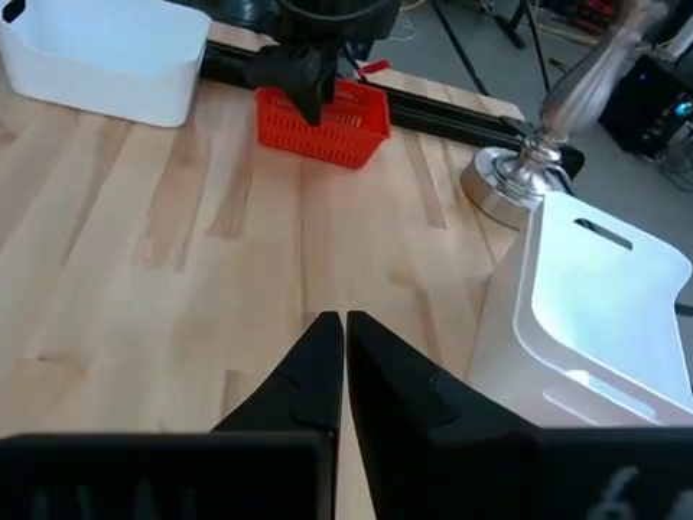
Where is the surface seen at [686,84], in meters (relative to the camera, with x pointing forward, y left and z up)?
(3.012, -2.056, 1.064)

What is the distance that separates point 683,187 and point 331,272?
135.60 inches

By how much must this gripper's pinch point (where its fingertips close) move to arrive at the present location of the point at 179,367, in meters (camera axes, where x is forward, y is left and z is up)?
(0.207, 0.116, -0.056)

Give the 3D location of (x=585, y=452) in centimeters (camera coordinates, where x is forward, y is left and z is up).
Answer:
(3.6, -1.8, -1.4)

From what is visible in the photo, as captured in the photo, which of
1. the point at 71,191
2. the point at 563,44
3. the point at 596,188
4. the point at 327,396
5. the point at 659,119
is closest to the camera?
the point at 327,396

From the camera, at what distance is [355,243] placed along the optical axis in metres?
0.464

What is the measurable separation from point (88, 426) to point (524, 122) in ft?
2.367

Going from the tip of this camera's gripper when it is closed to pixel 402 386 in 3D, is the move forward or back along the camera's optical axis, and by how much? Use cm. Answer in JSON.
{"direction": "back", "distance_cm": 4.0}

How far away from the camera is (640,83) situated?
3186mm

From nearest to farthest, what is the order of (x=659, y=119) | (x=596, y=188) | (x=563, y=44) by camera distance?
(x=596, y=188), (x=659, y=119), (x=563, y=44)

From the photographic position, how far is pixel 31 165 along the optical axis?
39.2 centimetres

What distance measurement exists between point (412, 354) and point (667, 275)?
0.444 m

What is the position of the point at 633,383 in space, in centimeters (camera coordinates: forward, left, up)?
(30.5, -17.7, -7.7)

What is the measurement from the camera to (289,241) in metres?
0.434

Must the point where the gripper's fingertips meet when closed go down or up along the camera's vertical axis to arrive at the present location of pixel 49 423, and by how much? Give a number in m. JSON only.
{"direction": "down", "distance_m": 0.079}

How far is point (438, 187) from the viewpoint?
1.907 feet

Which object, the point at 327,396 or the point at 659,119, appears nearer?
the point at 327,396

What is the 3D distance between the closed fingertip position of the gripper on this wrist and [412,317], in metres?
0.318

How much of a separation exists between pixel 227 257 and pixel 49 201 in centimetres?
15.5

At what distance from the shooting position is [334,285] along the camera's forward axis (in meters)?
0.416

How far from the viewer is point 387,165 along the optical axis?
22.83 inches

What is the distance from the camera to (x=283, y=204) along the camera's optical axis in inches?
18.44

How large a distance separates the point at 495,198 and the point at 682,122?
3341mm

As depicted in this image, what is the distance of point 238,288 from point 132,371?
107 mm

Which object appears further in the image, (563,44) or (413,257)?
(563,44)

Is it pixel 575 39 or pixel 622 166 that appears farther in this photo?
pixel 575 39

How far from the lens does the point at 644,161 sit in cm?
320.2
